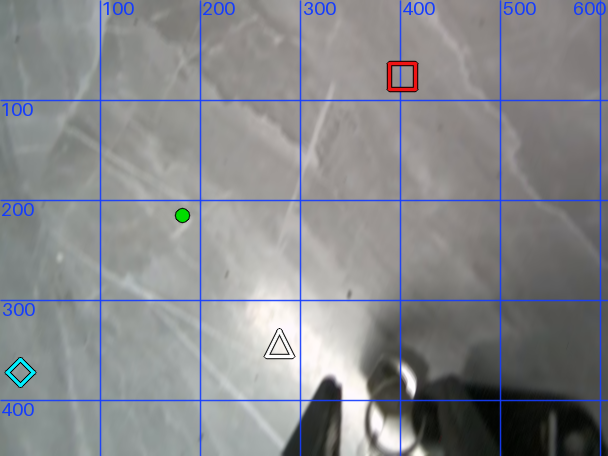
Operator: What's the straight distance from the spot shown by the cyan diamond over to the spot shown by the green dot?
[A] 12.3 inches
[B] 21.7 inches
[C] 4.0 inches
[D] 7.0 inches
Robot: C
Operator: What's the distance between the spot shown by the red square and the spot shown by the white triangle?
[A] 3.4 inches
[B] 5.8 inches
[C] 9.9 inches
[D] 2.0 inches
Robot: A
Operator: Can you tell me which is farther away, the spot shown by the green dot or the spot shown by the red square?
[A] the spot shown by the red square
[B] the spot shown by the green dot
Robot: B
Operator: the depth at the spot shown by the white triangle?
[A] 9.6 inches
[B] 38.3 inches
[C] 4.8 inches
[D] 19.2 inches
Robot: C
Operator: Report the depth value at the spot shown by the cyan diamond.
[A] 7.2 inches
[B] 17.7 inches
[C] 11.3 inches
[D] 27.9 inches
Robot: A
